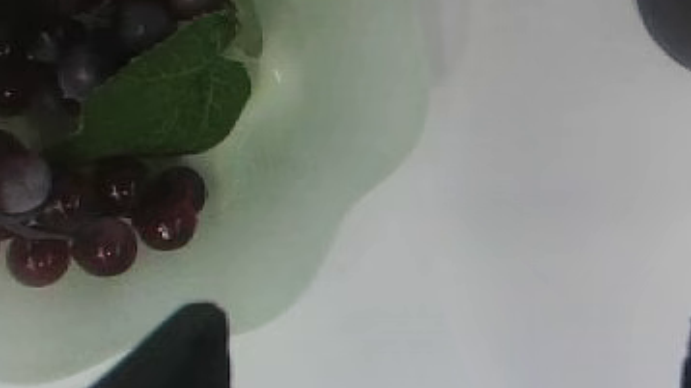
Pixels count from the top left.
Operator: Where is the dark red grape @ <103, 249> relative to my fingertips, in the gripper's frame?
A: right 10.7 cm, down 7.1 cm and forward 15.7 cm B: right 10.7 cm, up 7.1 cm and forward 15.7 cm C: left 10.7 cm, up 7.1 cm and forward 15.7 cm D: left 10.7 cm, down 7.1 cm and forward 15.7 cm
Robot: D
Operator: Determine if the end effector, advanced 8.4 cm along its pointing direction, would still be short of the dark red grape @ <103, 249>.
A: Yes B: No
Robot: A
